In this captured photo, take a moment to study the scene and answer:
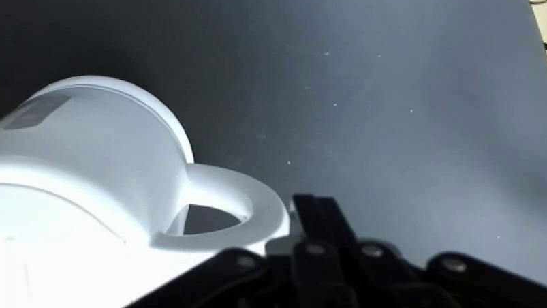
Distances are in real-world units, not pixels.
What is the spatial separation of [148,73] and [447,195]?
246 mm

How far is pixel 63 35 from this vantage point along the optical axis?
1.076 feet

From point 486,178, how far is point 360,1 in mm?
169

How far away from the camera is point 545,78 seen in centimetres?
38.3

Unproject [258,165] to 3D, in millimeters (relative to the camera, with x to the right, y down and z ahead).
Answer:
(-12, 9, 375)

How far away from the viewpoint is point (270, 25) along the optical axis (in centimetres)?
34.5

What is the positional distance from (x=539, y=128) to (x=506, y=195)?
0.056 meters

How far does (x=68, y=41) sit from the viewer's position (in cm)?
33.0

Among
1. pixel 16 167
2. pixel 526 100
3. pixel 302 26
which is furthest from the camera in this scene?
pixel 526 100

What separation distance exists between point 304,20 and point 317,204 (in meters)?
0.215

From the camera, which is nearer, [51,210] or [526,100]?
[51,210]

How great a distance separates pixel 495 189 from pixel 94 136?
313 millimetres

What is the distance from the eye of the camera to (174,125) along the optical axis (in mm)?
352

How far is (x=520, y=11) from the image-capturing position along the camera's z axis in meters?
0.366

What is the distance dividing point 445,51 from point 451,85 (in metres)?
0.025

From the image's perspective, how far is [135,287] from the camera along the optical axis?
190 millimetres

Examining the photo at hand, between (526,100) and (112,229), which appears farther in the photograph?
(526,100)

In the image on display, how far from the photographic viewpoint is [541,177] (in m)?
0.409

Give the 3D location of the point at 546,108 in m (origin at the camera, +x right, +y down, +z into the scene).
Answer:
(0.200, -0.033, 0.391)

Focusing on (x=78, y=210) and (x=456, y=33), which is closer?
(x=78, y=210)

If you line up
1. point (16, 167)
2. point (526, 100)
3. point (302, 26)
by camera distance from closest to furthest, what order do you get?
point (16, 167) < point (302, 26) < point (526, 100)

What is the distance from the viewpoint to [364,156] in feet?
1.260

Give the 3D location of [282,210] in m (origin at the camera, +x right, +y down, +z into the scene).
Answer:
(0.004, 0.027, 0.240)
